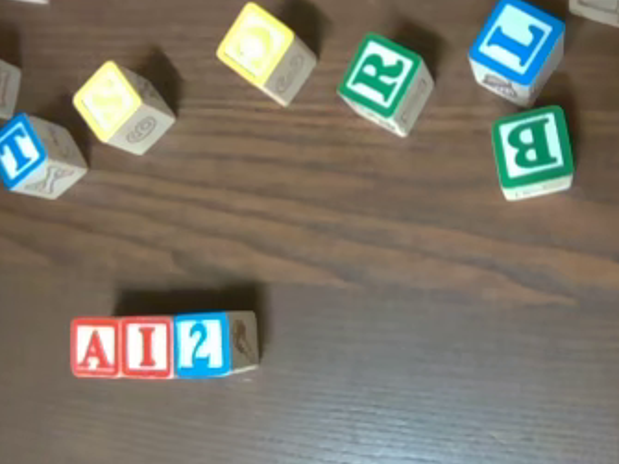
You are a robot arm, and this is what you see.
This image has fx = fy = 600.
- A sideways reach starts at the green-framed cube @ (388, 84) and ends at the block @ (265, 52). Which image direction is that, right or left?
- Left.
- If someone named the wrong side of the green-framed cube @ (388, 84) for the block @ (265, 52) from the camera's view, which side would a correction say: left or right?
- Left.
